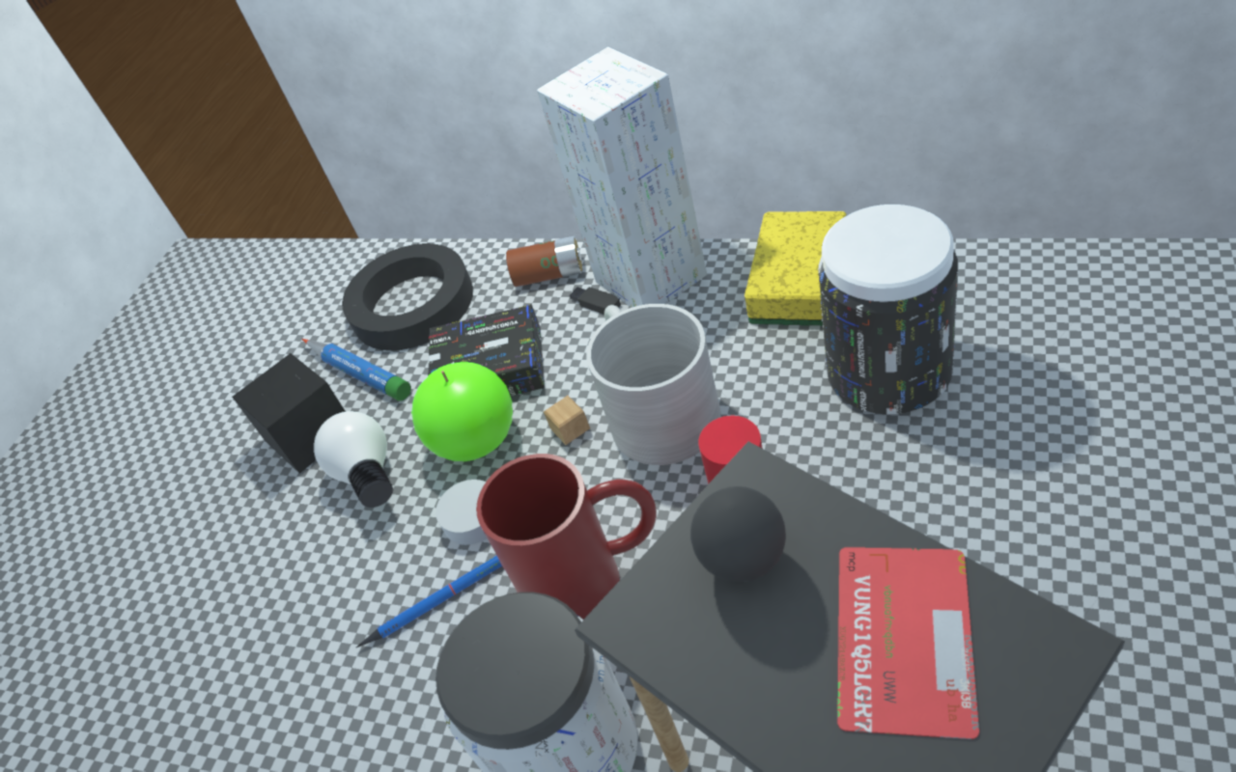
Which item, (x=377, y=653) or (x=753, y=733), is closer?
(x=753, y=733)

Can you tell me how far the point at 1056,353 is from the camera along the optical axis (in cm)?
69.6

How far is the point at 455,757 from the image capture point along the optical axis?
0.589 metres

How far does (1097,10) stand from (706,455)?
0.616 meters

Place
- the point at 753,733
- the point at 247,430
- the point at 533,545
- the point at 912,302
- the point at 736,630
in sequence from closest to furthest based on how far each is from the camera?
1. the point at 753,733
2. the point at 736,630
3. the point at 533,545
4. the point at 912,302
5. the point at 247,430

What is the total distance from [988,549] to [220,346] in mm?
680

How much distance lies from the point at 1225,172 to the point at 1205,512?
567 millimetres

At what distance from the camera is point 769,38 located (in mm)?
1012

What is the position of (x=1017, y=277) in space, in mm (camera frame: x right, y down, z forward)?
(306, -83, 753)

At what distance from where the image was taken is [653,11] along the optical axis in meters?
1.022

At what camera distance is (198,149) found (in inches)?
98.14

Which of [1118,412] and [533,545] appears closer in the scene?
[533,545]

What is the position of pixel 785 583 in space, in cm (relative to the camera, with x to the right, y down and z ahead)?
(7.6, 9.0, 44.6)

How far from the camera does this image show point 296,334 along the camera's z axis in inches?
35.23

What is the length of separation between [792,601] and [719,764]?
0.164 meters

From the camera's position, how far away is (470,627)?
0.514 meters

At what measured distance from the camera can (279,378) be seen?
0.769 m
